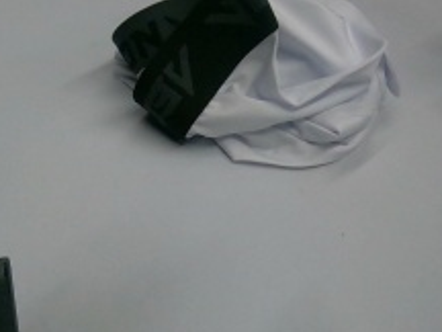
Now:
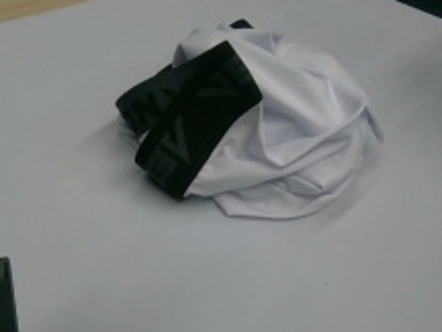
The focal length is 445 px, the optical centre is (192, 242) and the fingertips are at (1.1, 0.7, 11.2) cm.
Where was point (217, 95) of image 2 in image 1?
[228, 22]
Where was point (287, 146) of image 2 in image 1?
[300, 88]
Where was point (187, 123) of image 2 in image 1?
[192, 53]
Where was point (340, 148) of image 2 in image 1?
[358, 93]
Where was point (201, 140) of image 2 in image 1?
[208, 72]
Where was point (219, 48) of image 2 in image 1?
out of view
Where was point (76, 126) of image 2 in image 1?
[67, 64]
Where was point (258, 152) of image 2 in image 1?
[270, 91]
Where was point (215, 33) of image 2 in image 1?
out of view
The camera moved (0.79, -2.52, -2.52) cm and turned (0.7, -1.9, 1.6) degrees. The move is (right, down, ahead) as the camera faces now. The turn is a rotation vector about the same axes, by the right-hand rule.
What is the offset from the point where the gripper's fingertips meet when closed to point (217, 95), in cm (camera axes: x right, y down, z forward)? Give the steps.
Match in image 1: (228, 22)
Lens distortion: small
Without the rotation = (228, 22) rotated by (-0.7, 1.9, -1.6) degrees = (237, 27)
Disparity in y = 27 − 95 = -68 px
Pixels from centre = 27 − 242 = -215 px
Depth = (focal length × move down − pixels from centre × move ahead) / disparity = (445 × (-2.52) − (-215) × (-2.52)) / (-68) = (-1121.4 − 541.8) / (-68) = -1663.2 / (-68) = 24.5 cm
Right of the camera = (x − centre x) × depth / focal length = (217 − 192) × 24.5 / 445 = 1.4 cm
Down from the camera = (y − centre y) × depth / focal length = (95 − 242) × 24.5 / 445 = -8.1 cm
Offset = (right, down, depth) − fingertips = (1.4, -8.1, 24.5) − (1.1, 0.7, 11.2) = (0.3, -8.8, 13.3) cm
Would the fingertips close on that exact spot? no
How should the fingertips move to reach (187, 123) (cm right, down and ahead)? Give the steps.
Match in image 1: (192, 53)
Lens distortion: small
Without the rotation = (192, 53) rotated by (-0.7, 1.9, -1.6) degrees = (202, 59)
Disparity in y = 59 − 123 = -64 px
Pixels from centre = 59 − 242 = -183 px
Depth = (focal length × move down − pixels from centre × move ahead) / disparity = (445 × (-2.52) − (-183) × (-2.52)) / (-64) = (-1121.4 − 461.16) / (-64) = -1582.56 / (-64) = 24.7 cm
Right of the camera = (x − centre x) × depth / focal length = (187 − 192) × 24.7 / 445 = -0.3 cm
Down from the camera = (y − centre y) × depth / focal length = (123 − 242) × 24.7 / 445 = -6.6 cm
Offset = (right, down, depth) − fingertips = (-0.3, -6.6, 24.7) − (1.1, 0.7, 11.2) = (-1.4, -7.3, 13.5) cm
Would the fingertips close on that exact spot? no
